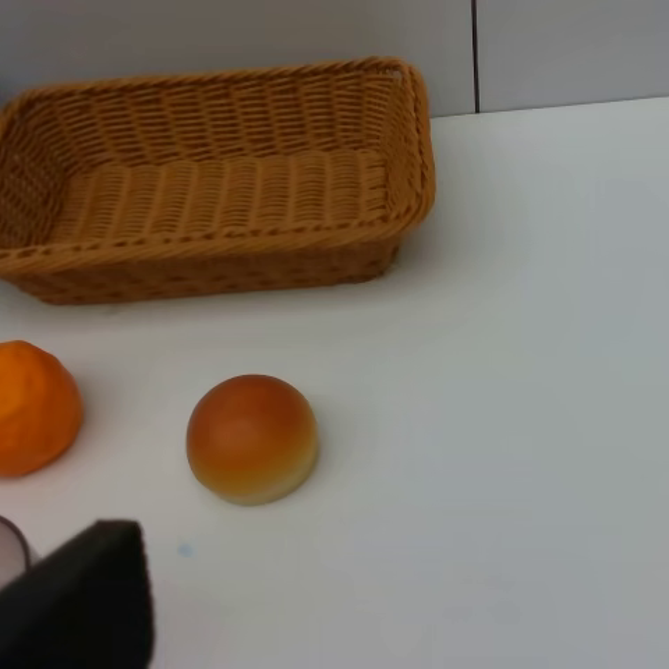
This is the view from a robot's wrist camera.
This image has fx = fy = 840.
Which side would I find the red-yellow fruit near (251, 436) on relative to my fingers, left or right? Left.
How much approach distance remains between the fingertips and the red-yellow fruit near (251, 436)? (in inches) 10.2 inches.
